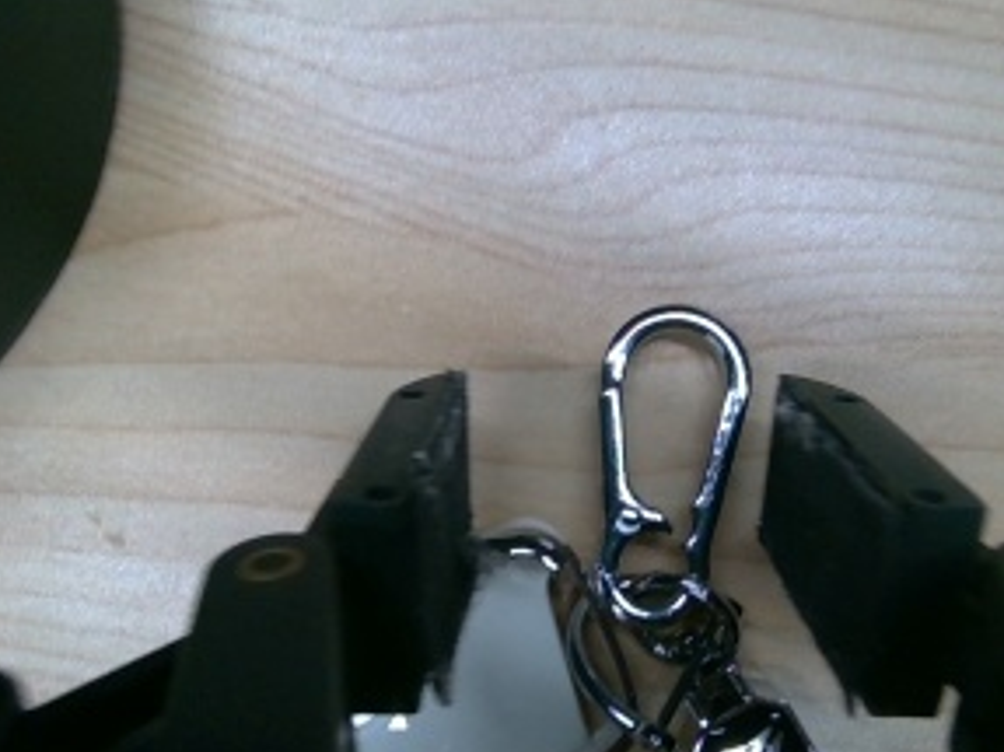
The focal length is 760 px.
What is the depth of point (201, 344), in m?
0.114
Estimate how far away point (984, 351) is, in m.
0.115
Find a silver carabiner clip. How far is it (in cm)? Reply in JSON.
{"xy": [634, 519], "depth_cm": 11.1}
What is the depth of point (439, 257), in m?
0.114
